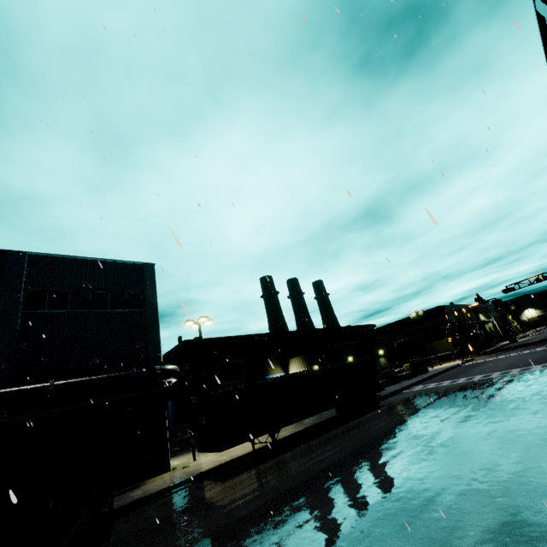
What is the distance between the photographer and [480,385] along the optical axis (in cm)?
2027

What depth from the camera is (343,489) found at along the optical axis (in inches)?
342

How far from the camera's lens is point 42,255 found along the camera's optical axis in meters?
18.5

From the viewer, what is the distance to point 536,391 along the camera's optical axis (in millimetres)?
14398

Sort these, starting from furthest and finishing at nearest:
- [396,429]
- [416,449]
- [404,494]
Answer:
1. [396,429]
2. [416,449]
3. [404,494]

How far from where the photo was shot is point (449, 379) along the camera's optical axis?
28297 mm

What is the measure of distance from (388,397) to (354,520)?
2264cm

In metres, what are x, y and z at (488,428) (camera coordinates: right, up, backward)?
(8.44, -6.09, -10.73)

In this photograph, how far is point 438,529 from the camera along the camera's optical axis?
5.59 meters

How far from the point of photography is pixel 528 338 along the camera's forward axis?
6769 cm

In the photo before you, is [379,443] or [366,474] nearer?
[366,474]

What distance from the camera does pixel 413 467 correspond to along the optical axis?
891 cm

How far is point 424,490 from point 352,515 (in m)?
2.08

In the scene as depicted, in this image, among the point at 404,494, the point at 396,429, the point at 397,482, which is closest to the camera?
the point at 404,494

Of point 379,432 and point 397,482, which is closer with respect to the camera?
point 397,482

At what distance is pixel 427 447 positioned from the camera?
34.2 feet

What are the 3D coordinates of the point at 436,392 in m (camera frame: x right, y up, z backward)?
(13.35, -9.77, -22.42)

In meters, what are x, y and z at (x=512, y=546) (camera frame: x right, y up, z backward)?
(4.07, -4.65, -4.66)

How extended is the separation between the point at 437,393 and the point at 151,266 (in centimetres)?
2542

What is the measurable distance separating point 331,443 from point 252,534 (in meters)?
8.75

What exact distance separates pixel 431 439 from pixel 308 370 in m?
9.04

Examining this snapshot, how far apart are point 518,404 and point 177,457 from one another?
24099 millimetres

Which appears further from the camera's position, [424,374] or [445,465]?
[424,374]
